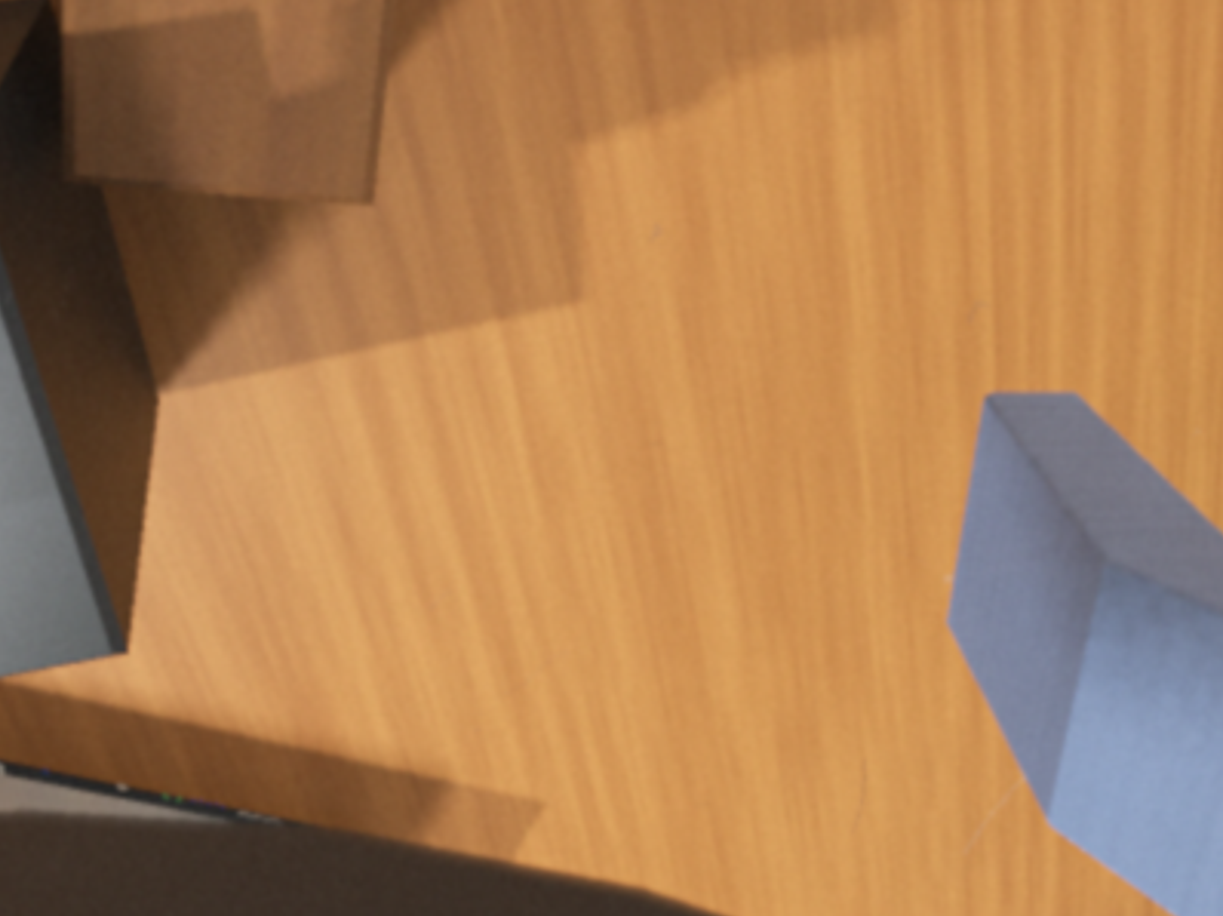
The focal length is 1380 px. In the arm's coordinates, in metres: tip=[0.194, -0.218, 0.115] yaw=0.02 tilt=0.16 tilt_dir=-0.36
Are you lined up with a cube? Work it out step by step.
Cube: pixel (225, 10)
Spot straight below the gripper: (330, 188)
Error right in the image ≈ -0.010 m
Error up in the image ≈ 0.031 m
Image right, in the arm's axes = (cos(yaw), sin(yaw)) = (cos(0.02), sin(0.02)) = (1.000, 0.020)
Image up, in the arm's axes = (-sin(yaw), cos(yaw)) = (-0.020, 1.000)
Move = error right × image right + error up × image up = -0.010 × (1.000, 0.020) + 0.031 × (-0.020, 1.000) = (-0.011, 0.031) m
New position = tip + move = (0.194, -0.218) + (-0.011, 0.031) = (0.183, -0.187) m
Distance to move = √((-0.011)² + 0.031²) = 0.033 m
Lined up (within 0.02 m)? 0.033 ≥ 0.02, so no
